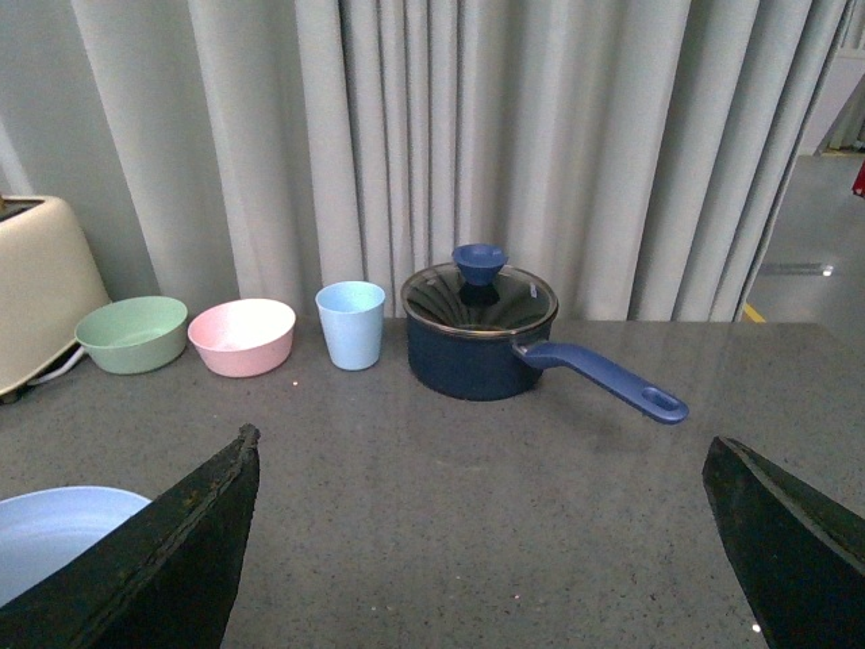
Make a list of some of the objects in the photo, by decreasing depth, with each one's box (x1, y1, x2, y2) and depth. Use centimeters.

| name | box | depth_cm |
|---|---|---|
| pink bowl | [188, 299, 296, 377] | 67.0 |
| green bowl | [76, 296, 188, 375] | 66.4 |
| cream toaster | [0, 196, 109, 396] | 59.2 |
| light blue cup | [316, 281, 385, 370] | 57.2 |
| dark blue saucepan | [401, 245, 688, 425] | 53.7 |
| white plate | [0, 487, 150, 606] | 39.1 |

